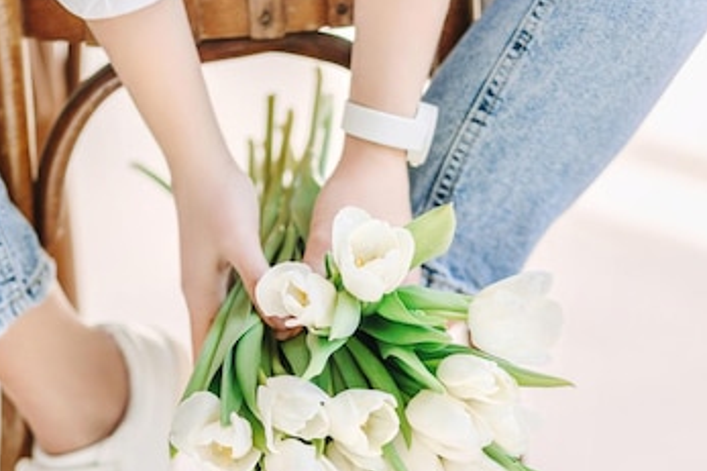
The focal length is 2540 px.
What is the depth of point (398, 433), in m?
1.555
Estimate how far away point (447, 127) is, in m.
1.767
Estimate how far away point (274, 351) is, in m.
1.620
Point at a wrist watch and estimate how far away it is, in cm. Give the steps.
Location: (394, 129)
Opposite edges: (343, 119), (432, 137)
Size in pixels = sqrt((432 - 343)^2 + (137 - 119)^2) = 91 px
Physical size: about 6.1 cm
Distance from the camera = focal length * physical size / size in pixels = 2540 * 6.1 / 91 = 170.3 cm
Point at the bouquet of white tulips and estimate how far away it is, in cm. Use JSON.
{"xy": [363, 414], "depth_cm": 152.6}
